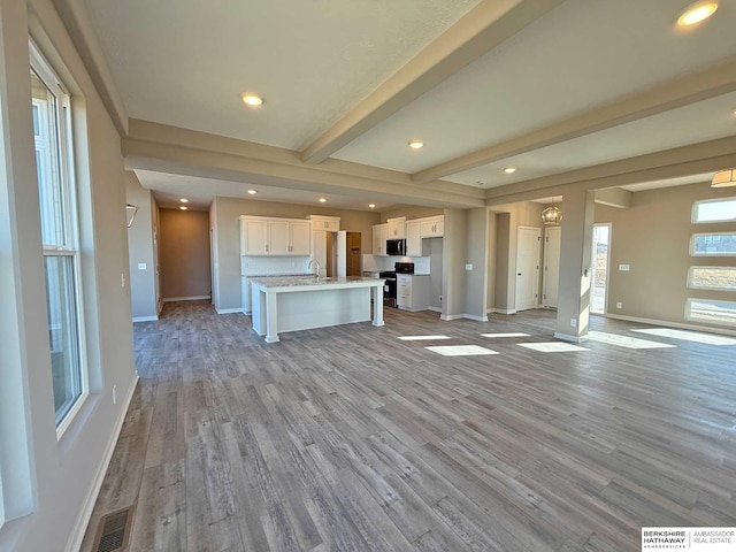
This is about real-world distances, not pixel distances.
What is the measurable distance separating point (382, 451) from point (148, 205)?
268 inches

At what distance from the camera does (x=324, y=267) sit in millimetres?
8227

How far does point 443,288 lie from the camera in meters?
6.83

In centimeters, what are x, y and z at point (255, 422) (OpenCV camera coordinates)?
(-94, 123, 257)

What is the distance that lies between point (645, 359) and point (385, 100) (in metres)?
4.74

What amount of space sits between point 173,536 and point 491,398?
2648mm

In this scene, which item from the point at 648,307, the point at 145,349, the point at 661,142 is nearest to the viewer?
the point at 661,142

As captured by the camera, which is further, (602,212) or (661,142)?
(602,212)

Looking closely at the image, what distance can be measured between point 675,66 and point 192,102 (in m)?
3.79

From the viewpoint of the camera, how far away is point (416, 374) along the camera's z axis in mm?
3621

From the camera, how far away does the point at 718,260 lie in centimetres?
548

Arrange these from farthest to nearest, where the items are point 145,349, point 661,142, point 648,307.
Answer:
point 648,307, point 145,349, point 661,142

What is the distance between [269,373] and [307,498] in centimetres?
206

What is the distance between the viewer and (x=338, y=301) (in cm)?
614

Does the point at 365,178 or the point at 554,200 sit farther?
the point at 554,200

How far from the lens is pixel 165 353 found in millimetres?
4328

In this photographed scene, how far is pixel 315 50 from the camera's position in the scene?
202cm

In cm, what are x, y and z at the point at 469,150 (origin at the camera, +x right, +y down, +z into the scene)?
(131, -162, 394)

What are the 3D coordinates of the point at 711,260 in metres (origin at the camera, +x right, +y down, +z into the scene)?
(6.22, -0.28, 5.55)

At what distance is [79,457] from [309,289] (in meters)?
3.87

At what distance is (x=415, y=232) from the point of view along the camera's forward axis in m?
7.81

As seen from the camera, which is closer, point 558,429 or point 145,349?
point 558,429

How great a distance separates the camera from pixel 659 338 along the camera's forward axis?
523 cm
